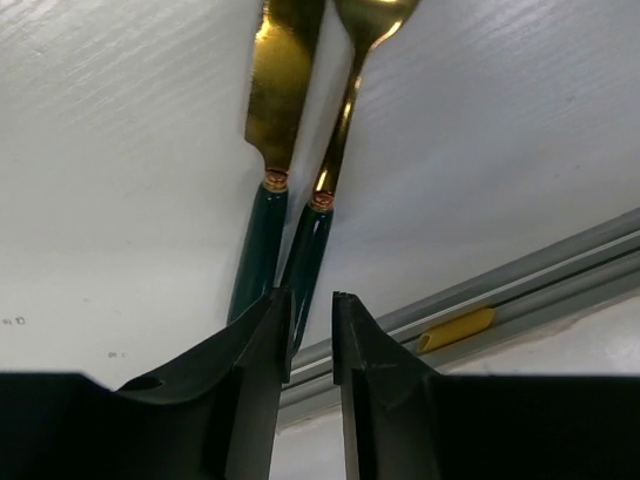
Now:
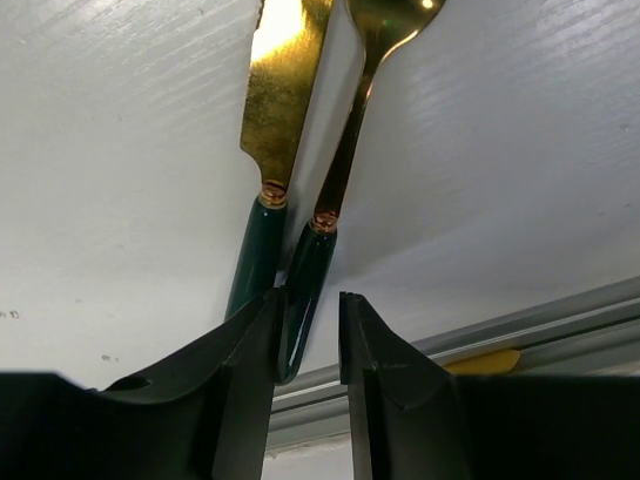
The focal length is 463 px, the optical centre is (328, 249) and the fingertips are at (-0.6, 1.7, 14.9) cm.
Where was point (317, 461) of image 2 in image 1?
[321, 433]
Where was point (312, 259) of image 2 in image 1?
[312, 237]
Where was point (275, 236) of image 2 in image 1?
[278, 217]
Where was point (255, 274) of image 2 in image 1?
[260, 255]
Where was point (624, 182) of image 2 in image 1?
[573, 147]
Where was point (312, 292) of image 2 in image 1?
[312, 269]
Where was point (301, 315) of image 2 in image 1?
[302, 294]
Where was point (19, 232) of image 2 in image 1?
[26, 238]
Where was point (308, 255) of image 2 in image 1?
[308, 233]
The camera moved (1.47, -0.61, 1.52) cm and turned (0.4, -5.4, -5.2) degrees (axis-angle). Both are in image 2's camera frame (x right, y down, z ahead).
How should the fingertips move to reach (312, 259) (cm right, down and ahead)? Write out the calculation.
Match in image 1: (312, 237)
Lens distortion: small
Without the rotation = (312, 237) rotated by (-0.4, 5.4, 5.2) degrees = (357, 241)
Shift in x = 357 − 312 = 45 px
Pixels from centre = 357 − 328 = 29 px
Depth = (focal length × move right − pixels from centre × move ahead) ÷ shift = (463 × 1.47 − 29 × 1.52) ÷ 45 = (680.61 − 44.08) ÷ 45 = 636.53 ÷ 45 = 14.1 cm
Right of the camera = (x − centre x) × depth ÷ focal length = (312 − 328) × 14.1 ÷ 463 = -0.5 cm
Down from the camera = (y − centre y) × depth ÷ focal length = (259 − 249) × 14.1 ÷ 463 = 0.3 cm
Offset = (right, down, depth) − fingertips = (-0.5, 0.3, 14.1) − (-0.6, 1.7, 14.9) = (0.1, -1.4, -0.8) cm
Between the fingers? maybe
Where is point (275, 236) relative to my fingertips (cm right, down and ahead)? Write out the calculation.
Match in image 1: (278, 217)
Lens distortion: small
Without the rotation = (278, 217) rotated by (-0.4, 5.4, 5.2) degrees = (325, 218)
Shift in x = 325 − 275 = 50 px
Pixels from centre = 325 − 328 = -3 px
Depth = (focal length × move right − pixels from centre × move ahead) ÷ shift = (463 × 1.47 − (-3) × 1.52) ÷ 50 = (680.61 − (-4.56)) ÷ 50 = 685.17 ÷ 50 = 13.7 cm
Right of the camera = (x − centre x) × depth ÷ focal length = (275 − 328) × 13.7 ÷ 463 = -1.6 cm
Down from the camera = (y − centre y) × depth ÷ focal length = (236 − 249) × 13.7 ÷ 463 = -0.4 cm
Offset = (right, down, depth) − fingertips = (-1.6, -0.4, 13.7) − (-0.6, 1.7, 14.9) = (-1.0, -2.1, -1.2) cm
Between the fingers? no
